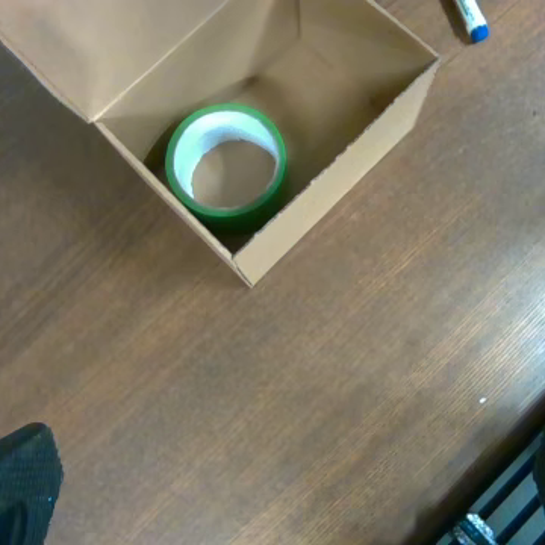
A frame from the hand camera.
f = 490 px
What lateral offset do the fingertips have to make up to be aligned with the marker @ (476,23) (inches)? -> Right by 5.8 inches.
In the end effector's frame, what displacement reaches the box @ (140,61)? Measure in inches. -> Left by 4.3 inches / up by 2.2 inches / forward by 11.2 inches.
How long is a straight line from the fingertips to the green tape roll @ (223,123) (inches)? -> Approx. 13.1 inches.
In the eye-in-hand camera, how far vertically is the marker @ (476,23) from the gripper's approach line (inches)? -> Up by 3.2 inches.
